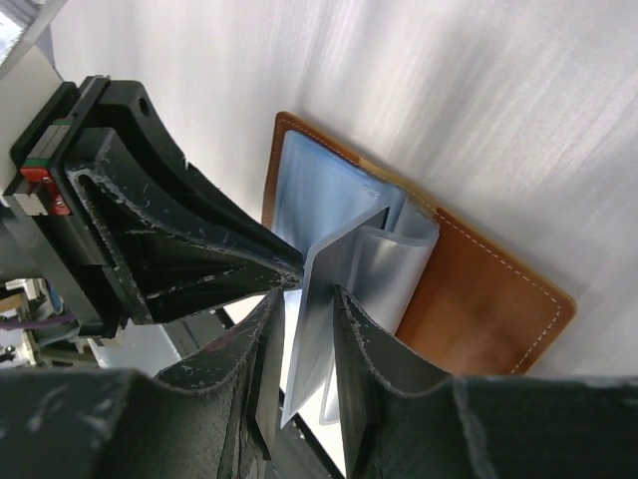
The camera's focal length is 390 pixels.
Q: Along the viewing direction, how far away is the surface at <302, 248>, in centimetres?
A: That's 21.4cm.
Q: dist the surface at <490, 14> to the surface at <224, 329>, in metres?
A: The distance is about 0.290m.
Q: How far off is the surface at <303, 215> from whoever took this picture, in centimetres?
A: About 20.6cm.
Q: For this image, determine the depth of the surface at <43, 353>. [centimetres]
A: Estimated at 291.0cm.
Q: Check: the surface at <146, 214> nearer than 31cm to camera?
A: Yes.
